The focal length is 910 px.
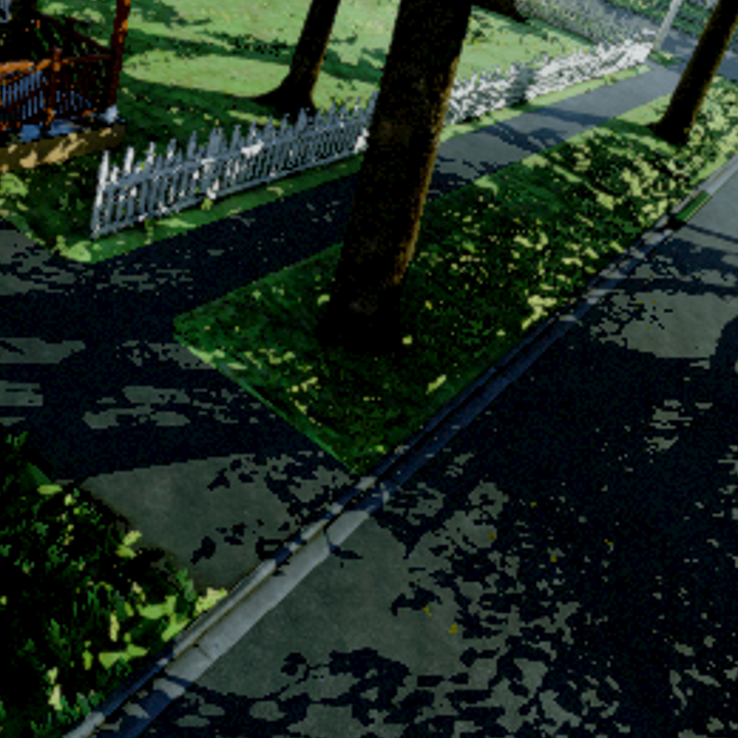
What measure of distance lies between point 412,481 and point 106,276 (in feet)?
13.5

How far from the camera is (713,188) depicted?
2034 cm

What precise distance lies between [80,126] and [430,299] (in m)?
5.23

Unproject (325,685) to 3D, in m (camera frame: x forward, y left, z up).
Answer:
(6.86, 0.34, -2.30)

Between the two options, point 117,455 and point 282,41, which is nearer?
point 117,455

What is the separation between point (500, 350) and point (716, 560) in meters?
3.58

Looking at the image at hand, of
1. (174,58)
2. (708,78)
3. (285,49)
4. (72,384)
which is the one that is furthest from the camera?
(708,78)

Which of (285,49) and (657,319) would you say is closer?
(657,319)

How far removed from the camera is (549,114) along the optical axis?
68.5 ft

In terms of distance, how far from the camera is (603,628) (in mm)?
8196

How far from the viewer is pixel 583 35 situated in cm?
3000

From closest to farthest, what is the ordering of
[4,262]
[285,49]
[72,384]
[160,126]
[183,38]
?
[72,384] → [4,262] → [160,126] → [183,38] → [285,49]

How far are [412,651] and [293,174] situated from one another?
840 centimetres

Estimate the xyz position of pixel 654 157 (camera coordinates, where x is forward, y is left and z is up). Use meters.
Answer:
(20.46, -6.39, 4.84)

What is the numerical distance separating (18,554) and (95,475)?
1025mm

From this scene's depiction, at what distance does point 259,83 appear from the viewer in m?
16.5

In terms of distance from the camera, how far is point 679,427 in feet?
37.4

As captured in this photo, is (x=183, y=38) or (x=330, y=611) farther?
(x=183, y=38)

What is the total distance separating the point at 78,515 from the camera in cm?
731

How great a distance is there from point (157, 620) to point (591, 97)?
795 inches

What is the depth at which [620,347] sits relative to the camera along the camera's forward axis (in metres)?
12.7

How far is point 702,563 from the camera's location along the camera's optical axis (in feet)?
30.7

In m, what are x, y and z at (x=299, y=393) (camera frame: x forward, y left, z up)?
(9.44, 0.74, -0.22)
